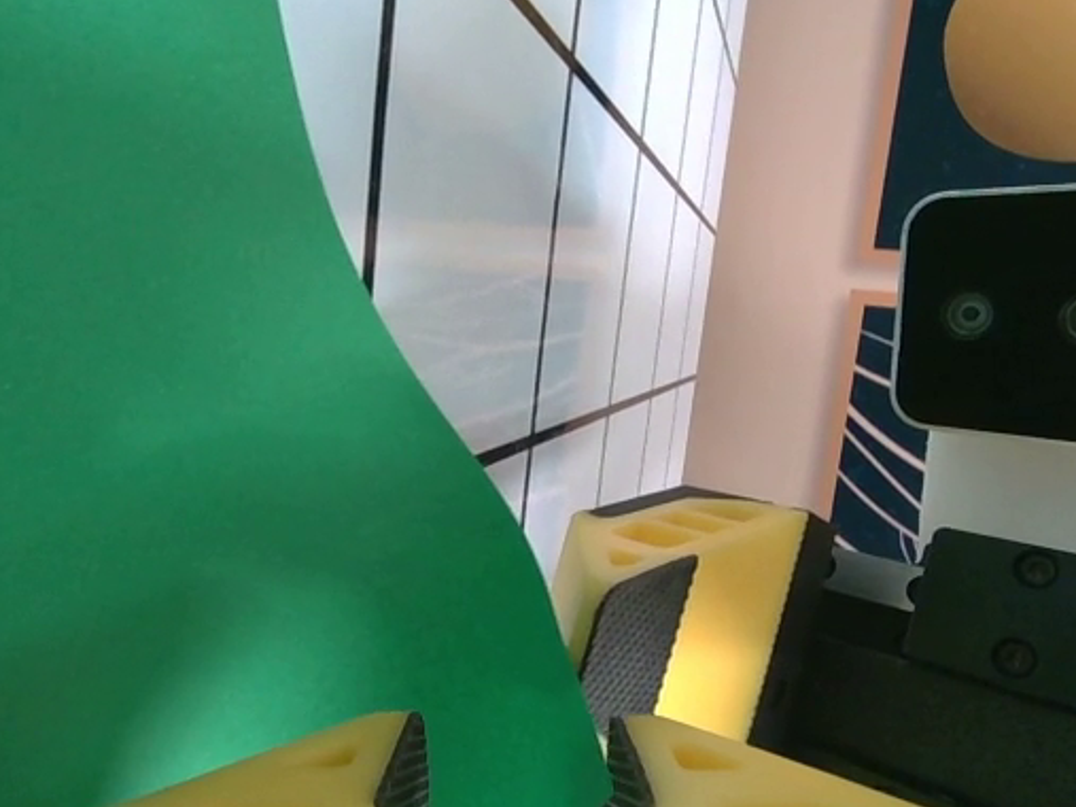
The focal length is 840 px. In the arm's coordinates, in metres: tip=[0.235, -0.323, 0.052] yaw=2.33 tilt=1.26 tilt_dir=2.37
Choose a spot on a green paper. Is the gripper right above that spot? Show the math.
Green paper: pixel (162, 525)
Where the gripper would land: (261, 689)
Gap right in the picture ≈ -0.006 m
Gap up in the picture ≈ 0.025 m
Picture right, in the arm's axes = (cos(yaw), sin(yaw)) = (cos(2.33), sin(2.33)) = (-0.688, 0.725)
Picture up, in the arm's axes = (-sin(yaw), cos(yaw)) = (-0.725, -0.688)
Move = gap right * picture right + gap up * picture up = -0.006 * (-0.688, 0.725) + 0.025 * (-0.725, -0.688) = (-0.014, -0.022) m
Goal = tip + move = (0.235, -0.323) + (-0.014, -0.022) = (0.221, -0.345) m
Length of the move = sqrt((-0.014)^2 + (-0.022)^2) = 0.026 m
Lined up (within 0.02 m)? 0.026 >= 0.02, so no
